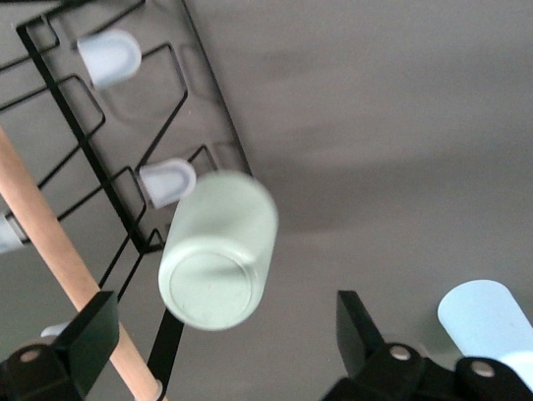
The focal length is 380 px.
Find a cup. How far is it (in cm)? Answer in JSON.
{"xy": [223, 231], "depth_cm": 22.9}
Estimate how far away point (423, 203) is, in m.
0.351
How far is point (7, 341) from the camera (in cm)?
43.8
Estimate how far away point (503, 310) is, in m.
0.352
